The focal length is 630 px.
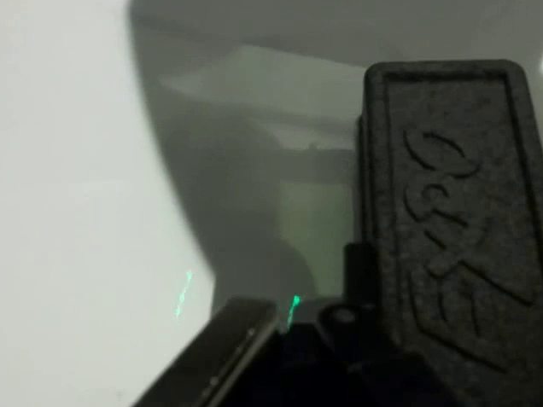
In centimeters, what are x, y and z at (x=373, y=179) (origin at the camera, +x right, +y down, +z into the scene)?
(2.6, -0.6, 15.9)

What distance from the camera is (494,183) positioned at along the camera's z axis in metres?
0.16

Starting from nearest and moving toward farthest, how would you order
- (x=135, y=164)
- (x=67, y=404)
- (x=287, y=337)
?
(x=287, y=337) → (x=67, y=404) → (x=135, y=164)

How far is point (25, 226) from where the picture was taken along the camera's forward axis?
0.19 m

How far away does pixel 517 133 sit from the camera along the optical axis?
0.534ft

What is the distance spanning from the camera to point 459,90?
17.3 centimetres

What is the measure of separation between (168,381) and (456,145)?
9.9 cm

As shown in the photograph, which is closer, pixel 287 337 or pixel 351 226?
pixel 287 337

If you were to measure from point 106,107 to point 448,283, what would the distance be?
13.1 cm

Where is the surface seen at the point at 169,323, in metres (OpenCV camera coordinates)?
(-0.027, 0.033, 0.174)

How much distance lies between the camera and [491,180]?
0.16 metres

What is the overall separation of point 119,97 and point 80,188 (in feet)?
0.13

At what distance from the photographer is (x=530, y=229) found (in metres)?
0.15

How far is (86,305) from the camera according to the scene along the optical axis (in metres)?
0.18

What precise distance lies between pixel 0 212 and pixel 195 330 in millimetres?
68

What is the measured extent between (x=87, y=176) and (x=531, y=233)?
0.430 ft

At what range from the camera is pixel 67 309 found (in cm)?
17.6

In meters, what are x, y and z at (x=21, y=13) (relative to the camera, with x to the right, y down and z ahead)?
(-0.089, -0.069, 0.244)

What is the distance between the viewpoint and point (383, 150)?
0.533 ft

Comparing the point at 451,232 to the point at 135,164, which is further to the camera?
the point at 135,164

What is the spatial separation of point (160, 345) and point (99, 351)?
15 millimetres

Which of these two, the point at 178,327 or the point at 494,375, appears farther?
the point at 178,327

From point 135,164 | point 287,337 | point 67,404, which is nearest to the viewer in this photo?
point 287,337
